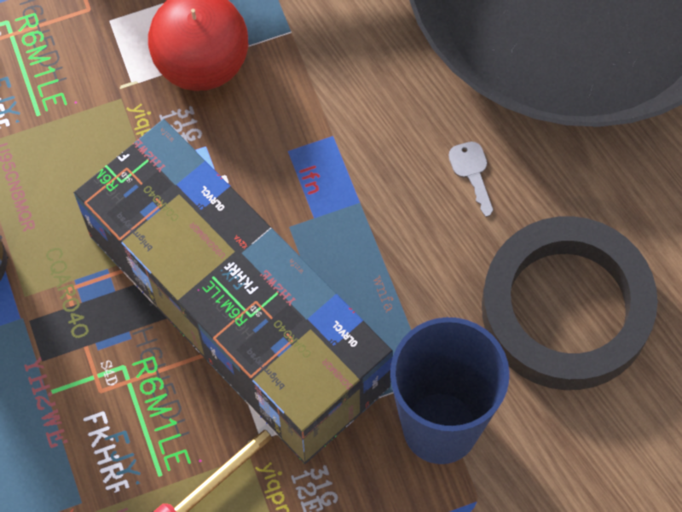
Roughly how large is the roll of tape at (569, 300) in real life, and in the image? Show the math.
True size ≈ 11.3 cm
Opposite edges: (541, 385), (596, 221)
Size in pixels = sqrt((596 - 541)^2 + (385 - 221)^2) = 173 px
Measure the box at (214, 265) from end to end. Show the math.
True size ≈ 22.0 cm
Opposite edges: (114, 159), (357, 416)
Size in pixels = sqrt((357 - 114)^2 + (416 - 159)^2) = 354 px
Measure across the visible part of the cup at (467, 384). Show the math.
True size ≈ 6.6 cm
Opposite edges: (395, 402), (508, 374)
Size in pixels = sqrt((508 - 395)^2 + (402 - 374)^2) = 116 px
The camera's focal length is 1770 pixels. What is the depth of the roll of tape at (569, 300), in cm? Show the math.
Distance from the camera = focal length * true size / size in pixels = 1770 * 11.3 / 173 = 115.6 cm
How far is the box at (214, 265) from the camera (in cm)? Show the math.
Distance from the camera = focal length * true size / size in pixels = 1770 * 22.0 / 354 = 110.0 cm
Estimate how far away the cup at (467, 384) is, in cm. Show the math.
Distance from the camera = focal length * true size / size in pixels = 1770 * 6.6 / 116 = 100.7 cm
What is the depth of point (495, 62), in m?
1.201
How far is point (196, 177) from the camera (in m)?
1.092
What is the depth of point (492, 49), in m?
1.204
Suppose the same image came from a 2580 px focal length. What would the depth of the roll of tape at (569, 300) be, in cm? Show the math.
Distance from the camera = focal length * true size / size in pixels = 2580 * 11.3 / 173 = 168.5 cm
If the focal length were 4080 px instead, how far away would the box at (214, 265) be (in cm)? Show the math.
Distance from the camera = focal length * true size / size in pixels = 4080 * 22.0 / 354 = 253.6 cm
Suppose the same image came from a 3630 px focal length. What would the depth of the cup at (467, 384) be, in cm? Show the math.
Distance from the camera = focal length * true size / size in pixels = 3630 * 6.6 / 116 = 206.5 cm
